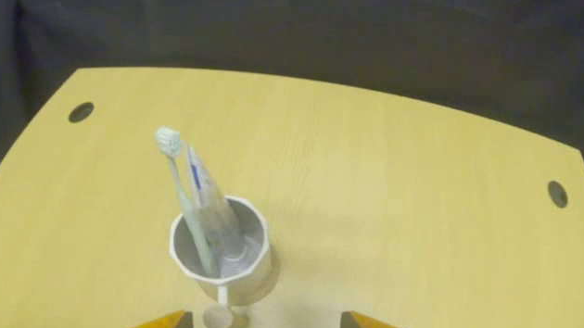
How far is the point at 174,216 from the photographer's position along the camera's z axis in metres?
0.379

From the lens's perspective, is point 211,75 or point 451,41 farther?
point 211,75

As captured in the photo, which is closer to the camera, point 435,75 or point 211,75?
point 435,75

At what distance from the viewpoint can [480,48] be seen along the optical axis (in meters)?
0.372

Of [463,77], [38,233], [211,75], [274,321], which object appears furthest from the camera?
[211,75]

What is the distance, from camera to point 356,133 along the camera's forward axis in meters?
0.473

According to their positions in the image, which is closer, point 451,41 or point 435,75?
point 451,41

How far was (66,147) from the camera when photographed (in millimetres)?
443

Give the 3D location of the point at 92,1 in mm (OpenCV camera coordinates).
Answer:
(-403, -401, 428)

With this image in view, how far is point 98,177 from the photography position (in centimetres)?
40.8

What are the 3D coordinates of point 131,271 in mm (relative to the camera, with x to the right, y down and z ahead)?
(-210, 157, 328)

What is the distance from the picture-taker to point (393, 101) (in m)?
0.521

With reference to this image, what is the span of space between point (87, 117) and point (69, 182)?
0.170m

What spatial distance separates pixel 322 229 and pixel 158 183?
0.244 m

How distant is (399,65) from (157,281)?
0.516 meters

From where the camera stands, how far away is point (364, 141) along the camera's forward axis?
18.30 inches

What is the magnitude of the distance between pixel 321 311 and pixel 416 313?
125 millimetres

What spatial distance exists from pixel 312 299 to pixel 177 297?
0.167 meters

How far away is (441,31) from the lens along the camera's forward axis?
375 millimetres

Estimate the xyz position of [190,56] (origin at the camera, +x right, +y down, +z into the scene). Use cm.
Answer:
(-19.5, -24.3, 53.3)

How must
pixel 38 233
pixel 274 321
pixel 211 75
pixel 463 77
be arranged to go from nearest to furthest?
pixel 274 321 → pixel 38 233 → pixel 463 77 → pixel 211 75

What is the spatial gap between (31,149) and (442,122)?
2.646 ft

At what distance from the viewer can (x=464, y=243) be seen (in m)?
0.363
